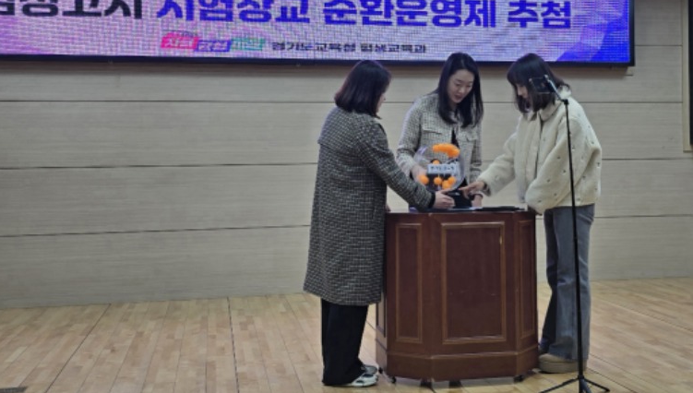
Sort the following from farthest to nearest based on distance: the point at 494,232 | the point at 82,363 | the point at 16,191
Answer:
the point at 16,191 > the point at 82,363 > the point at 494,232

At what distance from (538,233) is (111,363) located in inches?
146

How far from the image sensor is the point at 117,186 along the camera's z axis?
5.93m

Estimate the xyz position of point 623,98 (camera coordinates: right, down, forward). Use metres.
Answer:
(2.26, -0.80, 6.55)

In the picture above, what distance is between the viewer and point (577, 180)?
11.7 feet

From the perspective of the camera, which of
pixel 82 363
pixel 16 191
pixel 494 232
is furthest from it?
pixel 16 191

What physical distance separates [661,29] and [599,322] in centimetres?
293

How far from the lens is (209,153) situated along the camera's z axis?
605 cm

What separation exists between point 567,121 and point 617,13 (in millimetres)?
3492

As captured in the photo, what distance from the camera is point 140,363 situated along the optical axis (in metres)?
4.10

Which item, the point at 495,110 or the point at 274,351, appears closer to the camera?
the point at 274,351

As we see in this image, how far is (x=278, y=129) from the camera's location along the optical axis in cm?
614

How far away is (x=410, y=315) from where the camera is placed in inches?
138

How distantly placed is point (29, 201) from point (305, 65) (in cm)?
221

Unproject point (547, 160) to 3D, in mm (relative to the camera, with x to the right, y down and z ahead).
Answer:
(886, -160, 3556)

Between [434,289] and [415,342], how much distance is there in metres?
0.26

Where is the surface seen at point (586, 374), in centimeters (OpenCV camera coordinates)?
(110, 81, 372)

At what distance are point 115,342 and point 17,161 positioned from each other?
192cm

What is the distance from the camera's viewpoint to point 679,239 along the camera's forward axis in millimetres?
6659

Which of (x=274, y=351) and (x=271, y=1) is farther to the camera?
(x=271, y=1)

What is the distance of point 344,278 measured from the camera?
3.46 metres

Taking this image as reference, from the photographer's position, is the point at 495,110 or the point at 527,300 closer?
the point at 527,300

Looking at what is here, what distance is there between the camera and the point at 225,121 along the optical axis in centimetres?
606
